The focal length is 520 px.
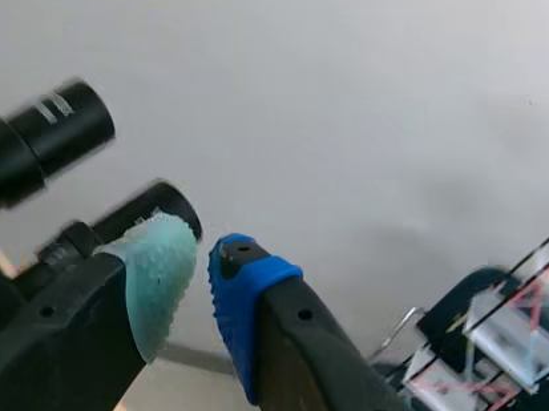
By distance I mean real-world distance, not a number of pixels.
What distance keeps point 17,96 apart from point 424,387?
986 millimetres

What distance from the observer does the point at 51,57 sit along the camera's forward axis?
0.97 metres

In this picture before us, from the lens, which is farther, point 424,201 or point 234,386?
point 234,386

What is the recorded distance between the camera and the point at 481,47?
1042mm

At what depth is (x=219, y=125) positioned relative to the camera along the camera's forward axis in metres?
1.10

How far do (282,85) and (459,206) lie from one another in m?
0.53

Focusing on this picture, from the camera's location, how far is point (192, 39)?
38.84 inches

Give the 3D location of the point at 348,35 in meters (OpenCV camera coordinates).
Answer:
(0.138, -0.319, 1.011)

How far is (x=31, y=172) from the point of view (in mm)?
200

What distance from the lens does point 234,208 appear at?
48.72 inches

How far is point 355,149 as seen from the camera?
1166mm

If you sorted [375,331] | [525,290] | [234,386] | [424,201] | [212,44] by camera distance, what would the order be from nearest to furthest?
[212,44]
[525,290]
[424,201]
[375,331]
[234,386]

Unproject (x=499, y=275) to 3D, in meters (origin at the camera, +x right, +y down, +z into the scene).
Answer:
(0.484, 0.153, 1.144)

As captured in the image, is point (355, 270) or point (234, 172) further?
point (355, 270)

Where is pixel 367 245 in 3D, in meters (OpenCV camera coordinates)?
(0.232, 0.101, 1.323)

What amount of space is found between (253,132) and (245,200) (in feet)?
0.59

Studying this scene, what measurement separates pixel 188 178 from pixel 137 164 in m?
0.12

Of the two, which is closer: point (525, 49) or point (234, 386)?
point (525, 49)

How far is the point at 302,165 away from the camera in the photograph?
118.2 centimetres

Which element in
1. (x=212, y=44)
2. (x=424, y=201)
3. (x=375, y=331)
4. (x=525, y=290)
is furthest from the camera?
(x=375, y=331)

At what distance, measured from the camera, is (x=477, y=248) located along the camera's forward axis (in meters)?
1.32

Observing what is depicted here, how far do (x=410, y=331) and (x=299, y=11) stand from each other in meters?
0.83

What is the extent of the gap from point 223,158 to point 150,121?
178 mm
